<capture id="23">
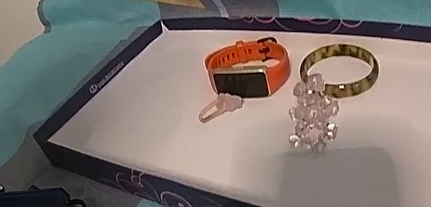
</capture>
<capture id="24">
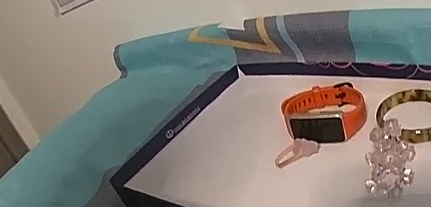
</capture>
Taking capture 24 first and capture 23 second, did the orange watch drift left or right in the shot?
left

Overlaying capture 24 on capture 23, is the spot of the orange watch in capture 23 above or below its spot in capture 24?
above

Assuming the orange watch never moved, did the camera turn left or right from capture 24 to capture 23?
right

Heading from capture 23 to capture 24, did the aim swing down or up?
up

